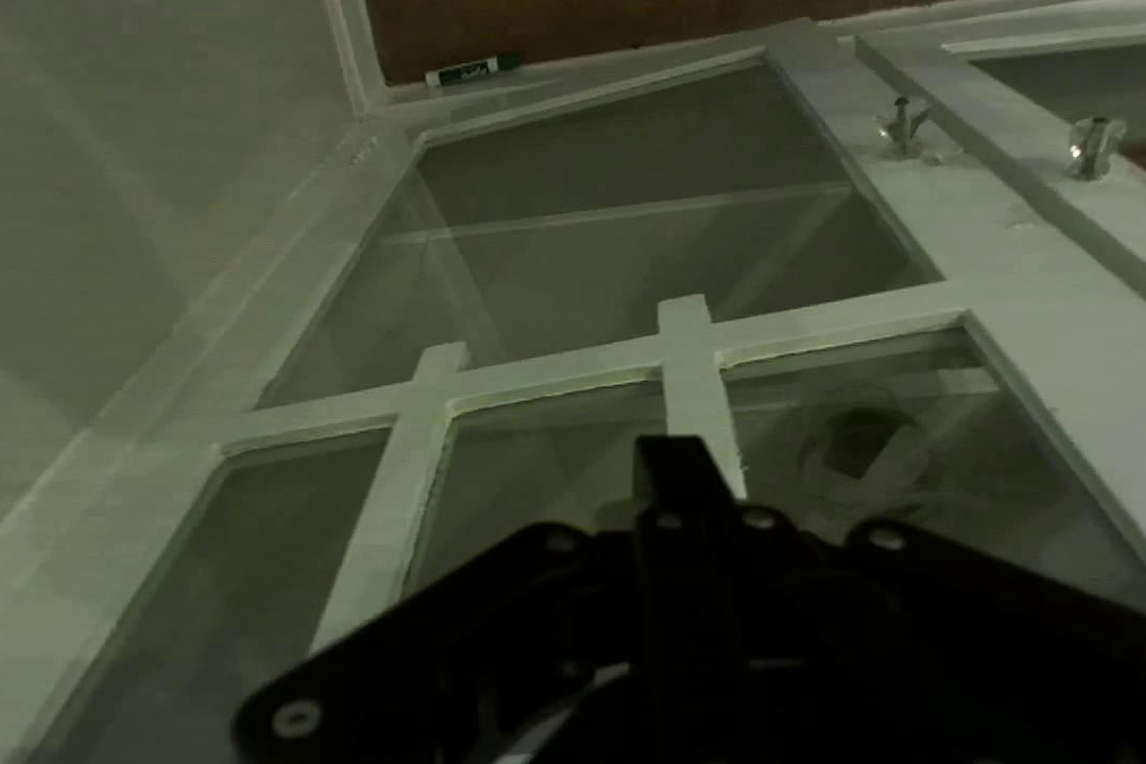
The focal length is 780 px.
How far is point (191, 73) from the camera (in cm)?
56.6
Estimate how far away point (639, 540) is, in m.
0.123
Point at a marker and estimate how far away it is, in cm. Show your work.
Location: (465, 71)
Edge pixels: (425, 81), (522, 58)
Span in pixels = sqrt((522 - 425)^2 + (81 - 58)^2) = 100 px
Actual span: about 12.7 cm
Distance from the camera = focal length * actual span / span in pixels = 780 * 12.7 / 100 = 99.1 cm
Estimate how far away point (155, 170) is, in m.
0.488
